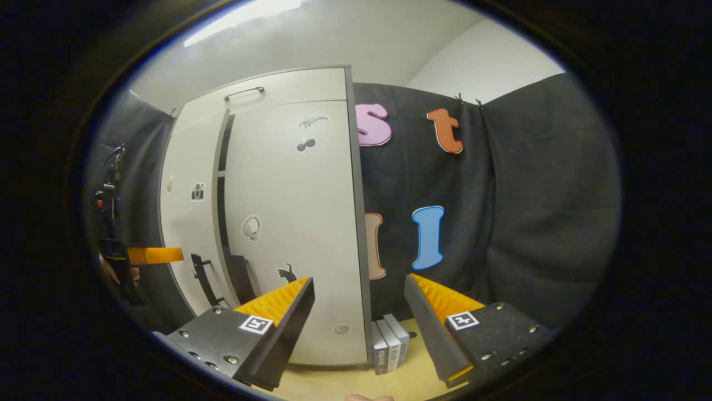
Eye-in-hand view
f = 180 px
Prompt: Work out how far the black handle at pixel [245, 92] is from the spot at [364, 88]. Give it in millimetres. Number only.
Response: 545

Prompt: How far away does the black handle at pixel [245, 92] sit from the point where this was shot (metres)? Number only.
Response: 0.295

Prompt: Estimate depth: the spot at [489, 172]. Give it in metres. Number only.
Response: 0.684

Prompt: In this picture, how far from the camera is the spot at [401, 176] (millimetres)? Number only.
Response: 635

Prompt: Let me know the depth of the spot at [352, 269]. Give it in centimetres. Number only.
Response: 27.8

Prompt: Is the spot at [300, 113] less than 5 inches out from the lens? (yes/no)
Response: No

